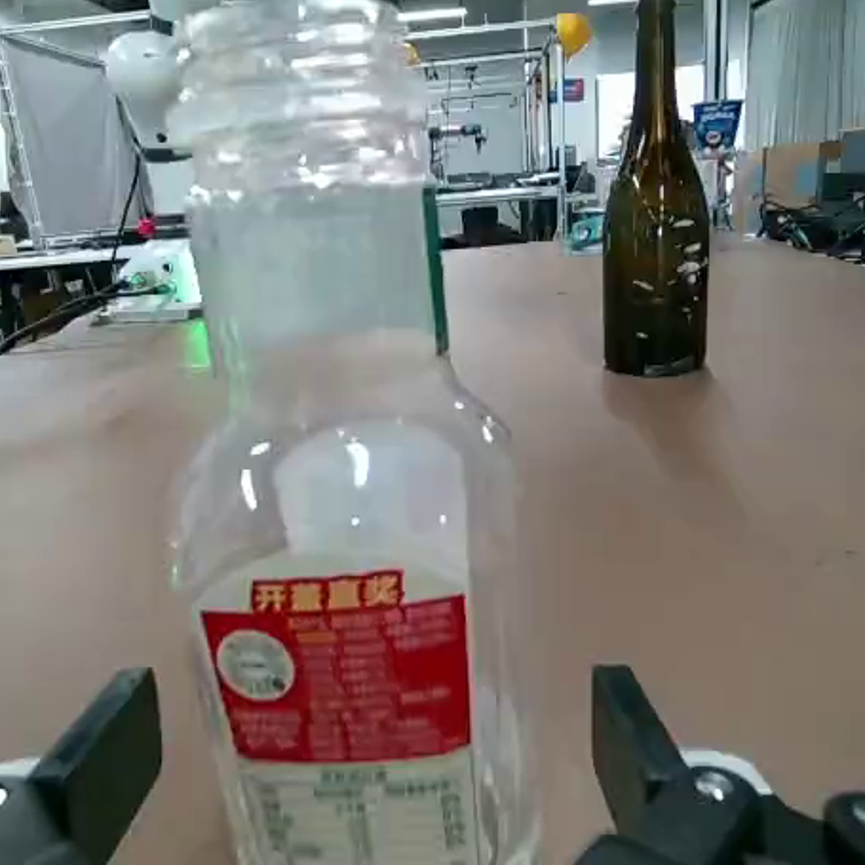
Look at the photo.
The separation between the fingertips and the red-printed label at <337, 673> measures 5 cm.
